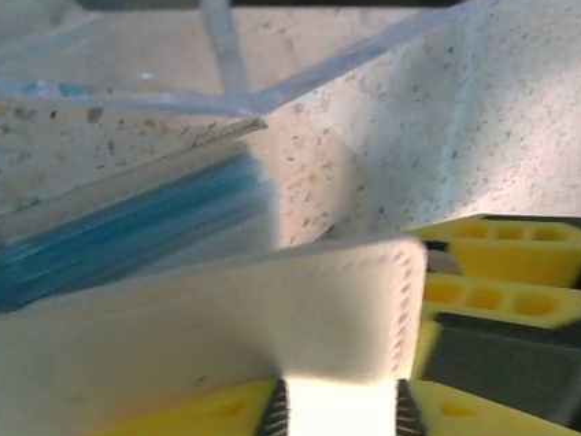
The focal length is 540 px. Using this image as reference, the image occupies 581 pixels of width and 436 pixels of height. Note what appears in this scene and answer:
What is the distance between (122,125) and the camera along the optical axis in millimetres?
96

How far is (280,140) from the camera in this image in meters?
0.127

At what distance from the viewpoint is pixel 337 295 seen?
0.088 m

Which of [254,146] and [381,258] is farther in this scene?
[254,146]

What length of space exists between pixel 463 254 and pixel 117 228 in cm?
10.2

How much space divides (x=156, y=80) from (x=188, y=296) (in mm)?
41

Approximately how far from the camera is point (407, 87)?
0.520ft

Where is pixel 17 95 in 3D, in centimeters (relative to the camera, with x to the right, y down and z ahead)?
(-4.0, -1.8, 8.2)

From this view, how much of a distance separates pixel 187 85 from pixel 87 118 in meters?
0.020

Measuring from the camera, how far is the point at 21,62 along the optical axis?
0.264 feet

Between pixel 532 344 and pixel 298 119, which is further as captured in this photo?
pixel 298 119

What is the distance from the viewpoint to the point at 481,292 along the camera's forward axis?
12.9 centimetres

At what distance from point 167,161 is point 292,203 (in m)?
0.042

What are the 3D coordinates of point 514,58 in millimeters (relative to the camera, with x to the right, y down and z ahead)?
(91, -65, 208)

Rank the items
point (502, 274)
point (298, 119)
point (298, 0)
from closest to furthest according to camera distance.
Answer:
1. point (298, 0)
2. point (298, 119)
3. point (502, 274)

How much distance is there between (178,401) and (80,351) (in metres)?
0.018

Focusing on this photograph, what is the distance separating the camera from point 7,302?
89 mm

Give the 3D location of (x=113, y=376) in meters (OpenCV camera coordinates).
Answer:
(-0.027, 0.024, 0.084)

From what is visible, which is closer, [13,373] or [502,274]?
[13,373]

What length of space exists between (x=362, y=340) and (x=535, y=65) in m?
0.187

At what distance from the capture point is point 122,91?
9.4 centimetres

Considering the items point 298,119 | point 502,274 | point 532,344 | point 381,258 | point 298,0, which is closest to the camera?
point 298,0

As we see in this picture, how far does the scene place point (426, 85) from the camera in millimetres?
166
